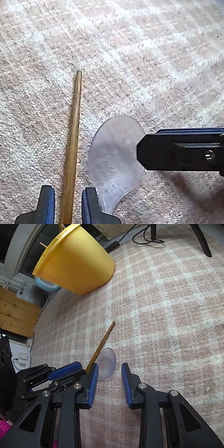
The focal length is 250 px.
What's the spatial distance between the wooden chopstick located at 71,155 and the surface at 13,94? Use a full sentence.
The surface at 13,94 lies at a distance from the wooden chopstick located at 71,155 of about 5.4 cm.
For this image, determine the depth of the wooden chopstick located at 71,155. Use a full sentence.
The distance between the lens and the wooden chopstick located at 71,155 is 14.3 cm.
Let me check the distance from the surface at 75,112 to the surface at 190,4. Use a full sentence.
Measured in 3D, the distance from the surface at 75,112 to the surface at 190,4 is 23.8 cm.
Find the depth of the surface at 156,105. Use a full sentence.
From where the picture was taken, the surface at 156,105 is about 18.7 cm away.
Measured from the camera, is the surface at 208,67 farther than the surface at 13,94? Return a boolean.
true
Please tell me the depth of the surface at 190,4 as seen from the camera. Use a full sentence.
The estimated depth of the surface at 190,4 from the camera is 29.8 cm.
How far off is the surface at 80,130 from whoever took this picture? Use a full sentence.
The depth of the surface at 80,130 is 15.4 cm.
